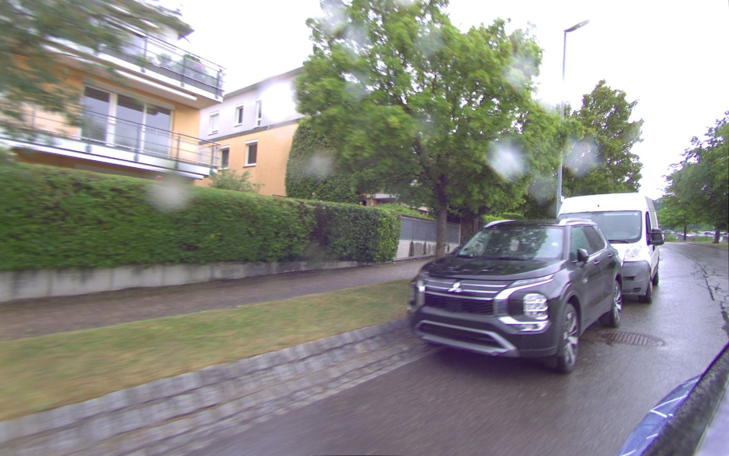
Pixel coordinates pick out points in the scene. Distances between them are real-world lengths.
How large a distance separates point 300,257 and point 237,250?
2507 millimetres

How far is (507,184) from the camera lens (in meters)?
7.98

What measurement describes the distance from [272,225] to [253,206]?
82 cm

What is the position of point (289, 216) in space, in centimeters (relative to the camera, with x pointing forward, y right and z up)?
(1032, -190, 20)

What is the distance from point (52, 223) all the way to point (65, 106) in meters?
4.24

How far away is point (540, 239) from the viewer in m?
6.92

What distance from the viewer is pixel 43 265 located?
6701 mm

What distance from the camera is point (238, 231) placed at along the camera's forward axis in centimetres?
919

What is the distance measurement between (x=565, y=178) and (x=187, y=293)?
1378cm

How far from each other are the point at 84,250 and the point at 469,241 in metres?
6.96

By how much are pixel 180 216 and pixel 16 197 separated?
2.64 m

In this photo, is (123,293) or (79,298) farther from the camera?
(123,293)

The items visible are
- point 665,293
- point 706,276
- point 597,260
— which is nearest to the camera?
point 597,260

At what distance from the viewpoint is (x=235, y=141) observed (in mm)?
22439

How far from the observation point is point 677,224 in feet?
170

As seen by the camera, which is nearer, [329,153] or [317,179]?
[329,153]

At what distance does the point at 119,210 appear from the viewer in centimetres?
740

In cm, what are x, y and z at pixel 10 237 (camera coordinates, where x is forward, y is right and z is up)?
(675, -627, -24)

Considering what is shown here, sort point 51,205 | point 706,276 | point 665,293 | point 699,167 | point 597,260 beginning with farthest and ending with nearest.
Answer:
1. point 699,167
2. point 706,276
3. point 665,293
4. point 51,205
5. point 597,260

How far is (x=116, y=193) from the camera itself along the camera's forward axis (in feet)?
24.1

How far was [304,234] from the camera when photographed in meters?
10.7

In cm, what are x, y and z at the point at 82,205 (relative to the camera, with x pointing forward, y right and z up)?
(695, -510, 33)

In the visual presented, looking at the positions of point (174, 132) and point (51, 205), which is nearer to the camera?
point (51, 205)
